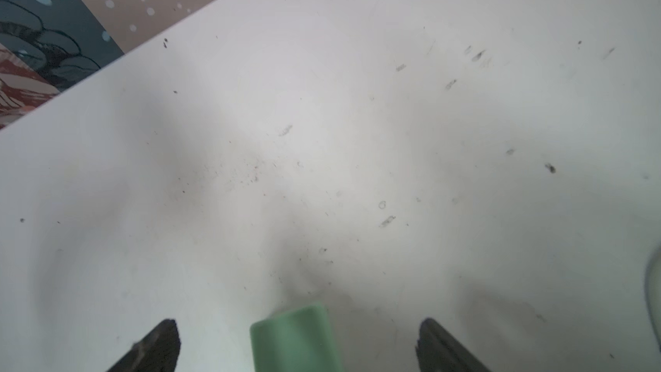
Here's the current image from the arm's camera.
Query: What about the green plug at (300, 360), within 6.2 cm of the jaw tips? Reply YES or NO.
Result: YES
